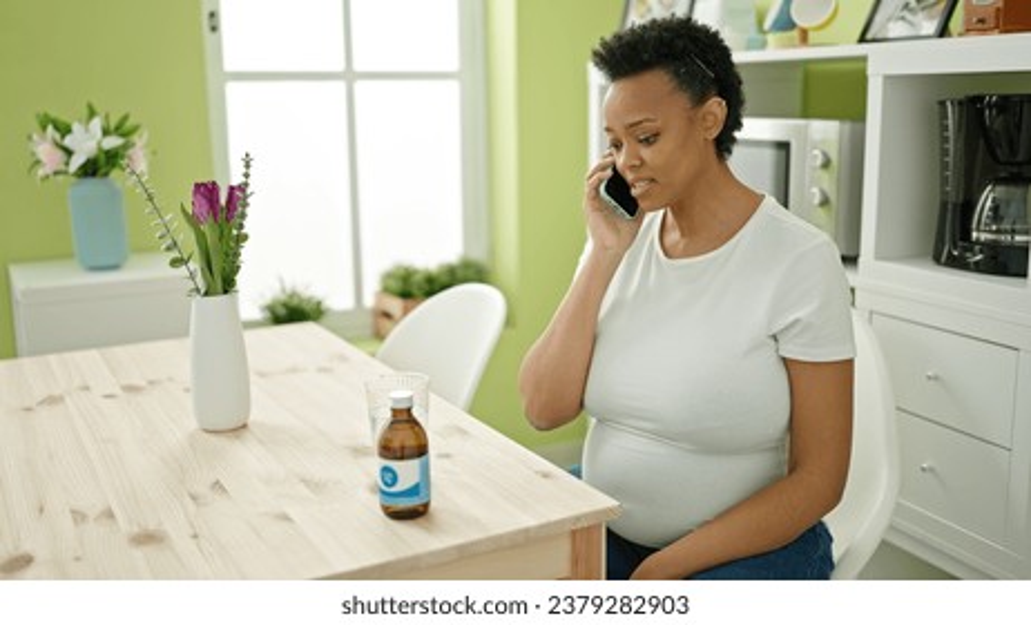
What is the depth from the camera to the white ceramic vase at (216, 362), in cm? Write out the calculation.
Edges: (214, 296), (224, 431)
Physical span across the view ≈ 19.0 cm
Span in pixels = √((224 − 214)² + (431 − 296)²) = 135 px
Focal length ≈ 1080 px
Depth = focal length × physical span / span in pixels = 1080 × 19.0 / 135 = 152.0 cm
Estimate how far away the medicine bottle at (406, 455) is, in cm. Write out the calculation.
Edges: (403, 390), (403, 520)
Physical span across the view ≈ 14.2 cm
Span in pixels = 520 − 390 = 130 px
Depth = focal length × physical span / span in pixels = 1080 × 14.2 / 130 = 118.0 cm
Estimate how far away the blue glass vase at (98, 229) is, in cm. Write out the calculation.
Edges: (92, 177), (104, 270)
Physical span across the view ≈ 22.3 cm
Span in pixels = √((104 − 92)² + (270 − 177)²) = 94 px
Depth = focal length × physical span / span in pixels = 1080 × 22.3 / 94 = 256.2 cm
